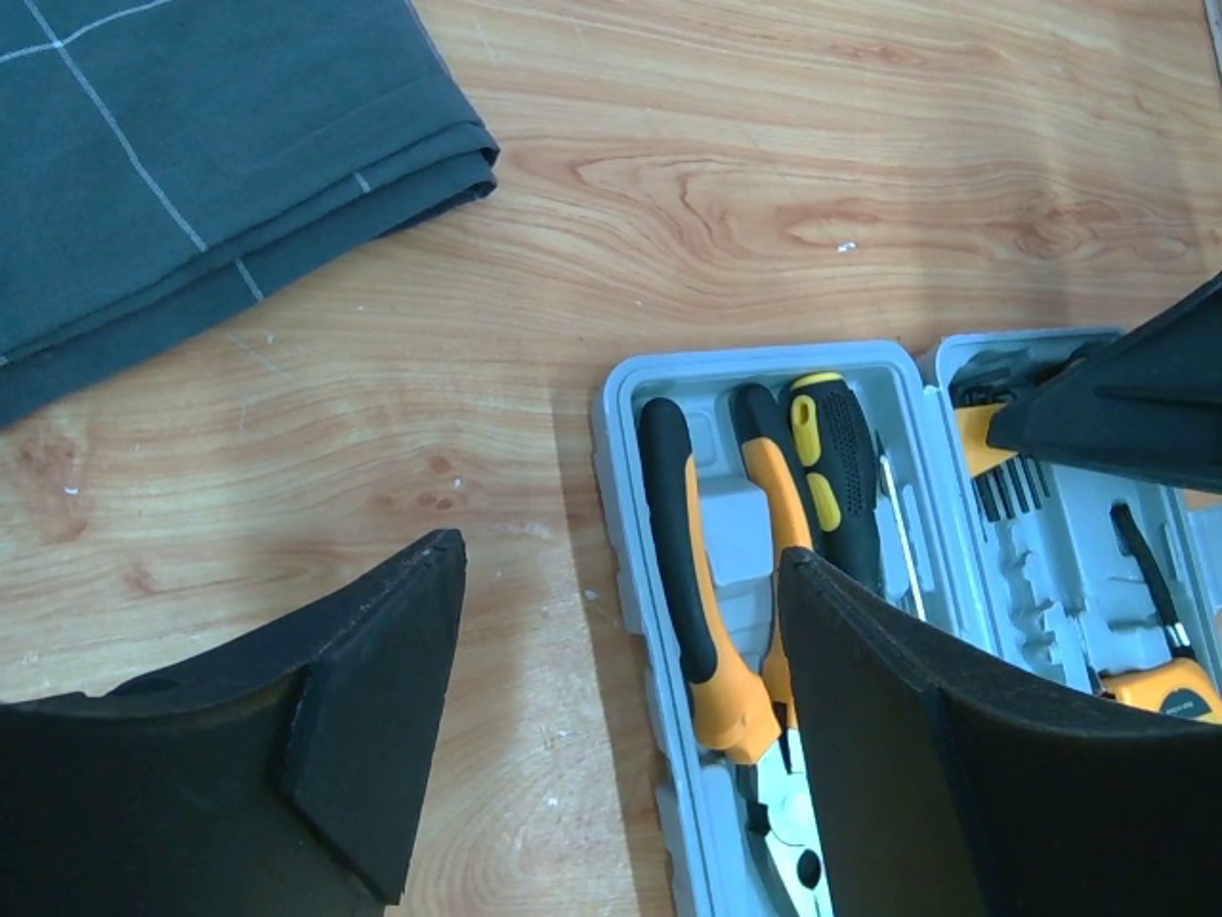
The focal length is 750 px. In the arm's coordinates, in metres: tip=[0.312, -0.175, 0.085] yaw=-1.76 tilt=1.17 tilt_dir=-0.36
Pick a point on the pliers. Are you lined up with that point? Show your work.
Pliers: at (745, 715)
Going straight down, the gripper lands at: (523, 587)
Offset right in the picture ≈ 0.058 m
Offset up in the picture ≈ -0.034 m
Picture right, in the arm's axes = (cos(yaw), sin(yaw)) = (cos(-1.76), sin(-1.76)) = (-0.188, -0.982)
Picture up, in the arm's axes = (-sin(yaw), cos(yaw)) = (0.982, -0.188)
Move = offset right * picture right + offset up * picture up = 0.058 * (-0.188, -0.982) + (-0.034) * (0.982, -0.188) = (-0.044, -0.051) m
New position = tip + move = (0.312, -0.175) + (-0.044, -0.051) = (0.268, -0.226) m
Distance to move = sqrt((-0.044)^2 + (-0.051)^2) = 0.067 m
Lined up (within 0.02 m)? 0.067 >= 0.02, so no
